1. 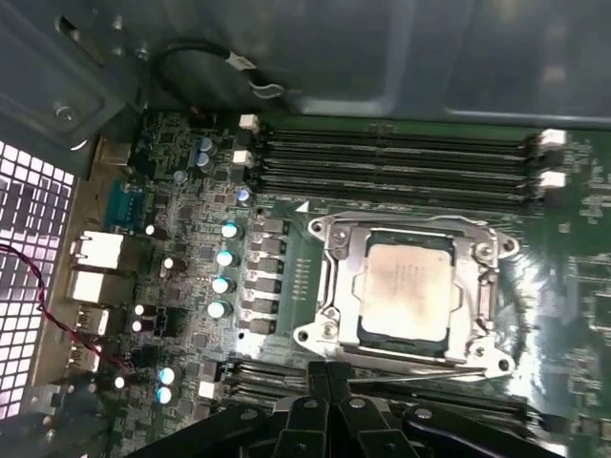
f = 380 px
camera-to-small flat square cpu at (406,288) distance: 18.1 cm
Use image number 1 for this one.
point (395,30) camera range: 14.5 cm
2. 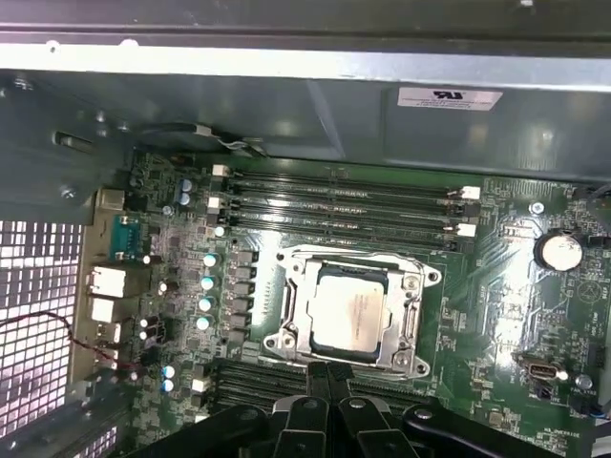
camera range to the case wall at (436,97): 12.1 cm
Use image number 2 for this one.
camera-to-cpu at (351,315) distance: 22.9 cm
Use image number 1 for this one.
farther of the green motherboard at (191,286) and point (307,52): the green motherboard at (191,286)
